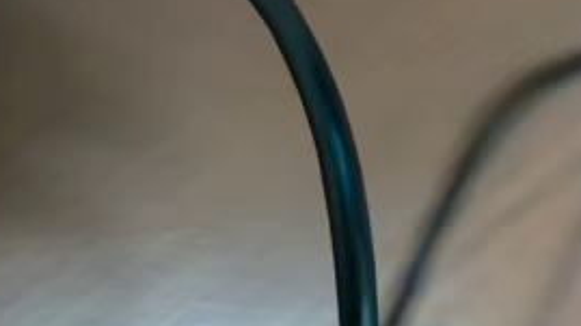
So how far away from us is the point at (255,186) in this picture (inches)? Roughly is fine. 8
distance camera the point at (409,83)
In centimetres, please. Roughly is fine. 22
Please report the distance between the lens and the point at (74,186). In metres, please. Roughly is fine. 0.19
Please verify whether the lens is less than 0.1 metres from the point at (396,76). Nope.
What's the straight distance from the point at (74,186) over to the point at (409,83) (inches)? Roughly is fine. 4
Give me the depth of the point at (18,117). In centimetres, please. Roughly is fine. 18
